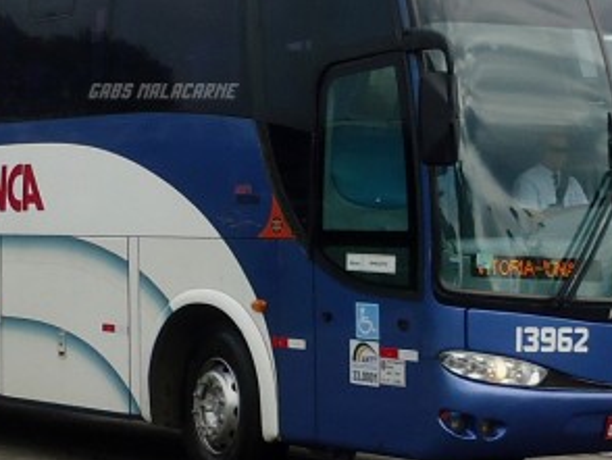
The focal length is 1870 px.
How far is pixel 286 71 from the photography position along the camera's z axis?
39.2ft

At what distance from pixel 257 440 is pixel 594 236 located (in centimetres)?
259

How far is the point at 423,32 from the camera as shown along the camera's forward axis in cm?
1086

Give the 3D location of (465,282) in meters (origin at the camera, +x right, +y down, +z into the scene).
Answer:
(0.91, 0.30, 10.84)

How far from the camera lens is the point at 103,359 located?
13.6 meters

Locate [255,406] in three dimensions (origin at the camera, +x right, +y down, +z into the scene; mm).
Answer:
(-330, 1140, 12089)

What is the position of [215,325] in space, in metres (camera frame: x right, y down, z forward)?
(-0.61, 0.65, 12.65)

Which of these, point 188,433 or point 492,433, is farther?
point 188,433

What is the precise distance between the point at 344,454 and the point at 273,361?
3.19ft

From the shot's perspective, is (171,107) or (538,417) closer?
(538,417)

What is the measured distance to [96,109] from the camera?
13629 millimetres

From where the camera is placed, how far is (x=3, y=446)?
603 inches

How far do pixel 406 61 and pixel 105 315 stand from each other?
364cm

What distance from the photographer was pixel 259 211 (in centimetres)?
1211

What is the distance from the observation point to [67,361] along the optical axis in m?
14.0

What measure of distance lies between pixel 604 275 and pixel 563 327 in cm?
46

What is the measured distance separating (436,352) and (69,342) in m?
4.04

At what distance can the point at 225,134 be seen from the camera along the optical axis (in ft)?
40.7

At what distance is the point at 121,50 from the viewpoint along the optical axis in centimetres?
1343

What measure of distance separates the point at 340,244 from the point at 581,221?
1.47 meters
